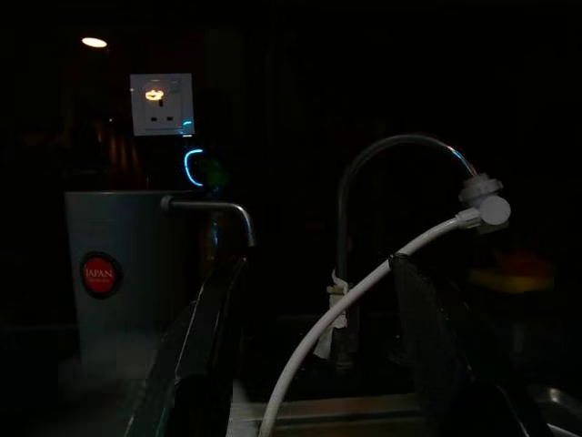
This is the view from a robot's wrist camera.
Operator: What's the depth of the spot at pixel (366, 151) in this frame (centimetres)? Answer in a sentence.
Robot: The range from the camera to the spot at pixel (366, 151) is 44.1 cm.
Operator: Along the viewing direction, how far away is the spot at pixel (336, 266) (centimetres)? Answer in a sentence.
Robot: The z-distance from the camera to the spot at pixel (336, 266) is 47.3 cm.
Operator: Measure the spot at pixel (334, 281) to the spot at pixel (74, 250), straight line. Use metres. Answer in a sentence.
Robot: The real-world distance between the spot at pixel (334, 281) and the spot at pixel (74, 250) is approximately 0.301 m.
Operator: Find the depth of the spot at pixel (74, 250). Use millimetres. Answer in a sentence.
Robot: The spot at pixel (74, 250) lies at roughly 369 mm from the camera.
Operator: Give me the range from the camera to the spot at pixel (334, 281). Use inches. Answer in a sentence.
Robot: In this image, the depth of the spot at pixel (334, 281) is roughly 18.8 in.
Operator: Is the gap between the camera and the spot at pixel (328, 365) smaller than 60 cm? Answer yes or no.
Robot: yes
